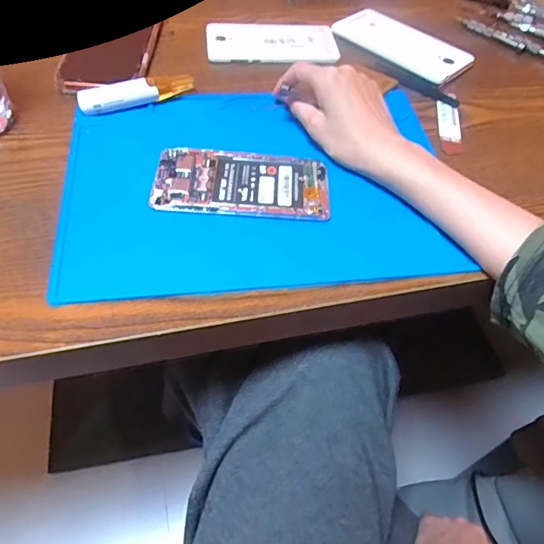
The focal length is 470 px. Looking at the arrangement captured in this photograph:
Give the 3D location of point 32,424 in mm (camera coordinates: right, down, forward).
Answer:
(-492, 312, 970)

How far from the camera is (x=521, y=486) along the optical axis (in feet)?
1.824

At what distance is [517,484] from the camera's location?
558mm

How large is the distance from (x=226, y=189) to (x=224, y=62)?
196mm

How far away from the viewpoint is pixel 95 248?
0.346 m

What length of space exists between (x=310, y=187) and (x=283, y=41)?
0.229 metres

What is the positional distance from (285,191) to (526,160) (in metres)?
0.232

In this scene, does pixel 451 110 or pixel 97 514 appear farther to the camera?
pixel 97 514

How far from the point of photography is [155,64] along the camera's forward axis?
1.616 ft

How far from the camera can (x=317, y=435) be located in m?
0.385

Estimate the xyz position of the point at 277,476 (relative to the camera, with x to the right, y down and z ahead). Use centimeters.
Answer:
(0.4, 16.4, 37.9)

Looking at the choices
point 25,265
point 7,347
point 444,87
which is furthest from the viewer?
point 444,87

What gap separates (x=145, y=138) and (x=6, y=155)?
0.115m

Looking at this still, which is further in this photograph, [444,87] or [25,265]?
[444,87]

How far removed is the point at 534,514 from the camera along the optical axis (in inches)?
20.78

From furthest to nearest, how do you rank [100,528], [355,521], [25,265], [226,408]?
[100,528], [226,408], [355,521], [25,265]

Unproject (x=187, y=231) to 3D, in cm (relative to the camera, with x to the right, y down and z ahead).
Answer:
(-6.5, -3.1, 36.0)

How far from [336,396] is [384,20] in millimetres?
432

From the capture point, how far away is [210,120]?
446 millimetres

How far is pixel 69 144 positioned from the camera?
1.346 ft

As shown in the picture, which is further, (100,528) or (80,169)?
(100,528)

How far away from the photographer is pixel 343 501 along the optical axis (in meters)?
0.378

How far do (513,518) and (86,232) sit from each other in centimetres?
54.6
